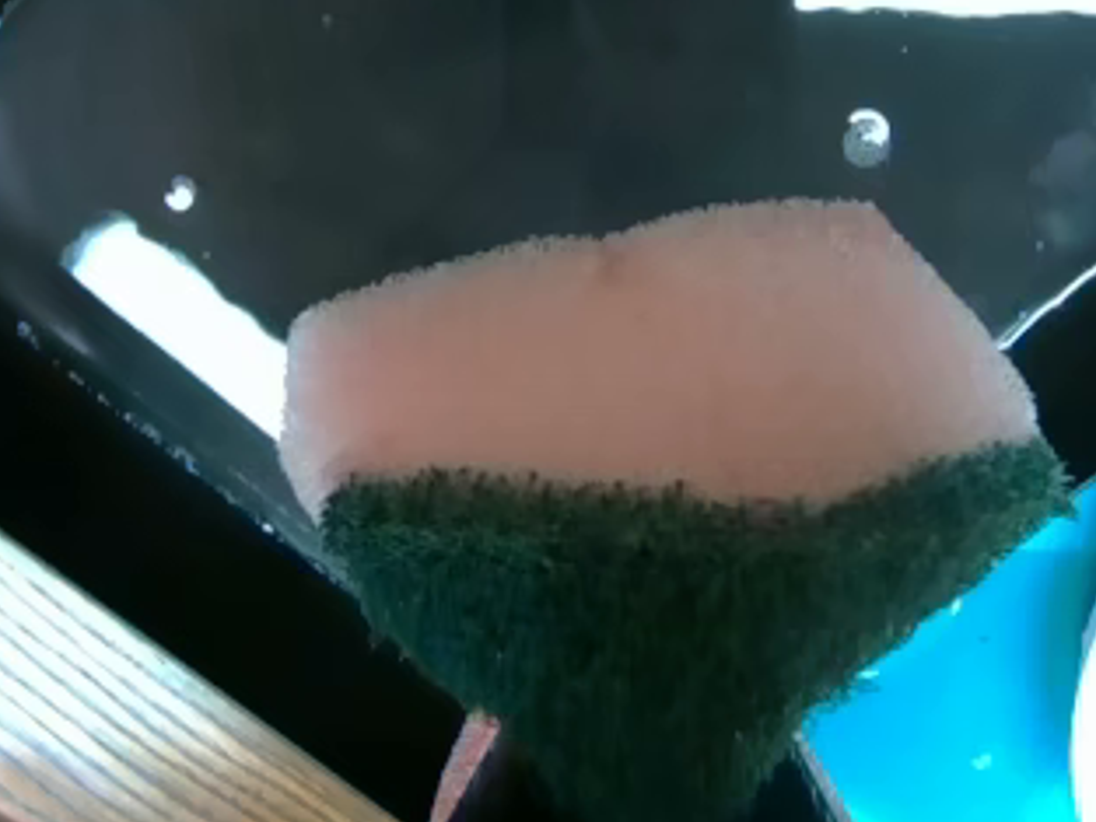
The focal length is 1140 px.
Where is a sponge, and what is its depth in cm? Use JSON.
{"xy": [670, 459], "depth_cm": 6.8}
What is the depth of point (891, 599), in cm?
7.0
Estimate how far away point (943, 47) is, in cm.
19.6
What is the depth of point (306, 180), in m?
0.207
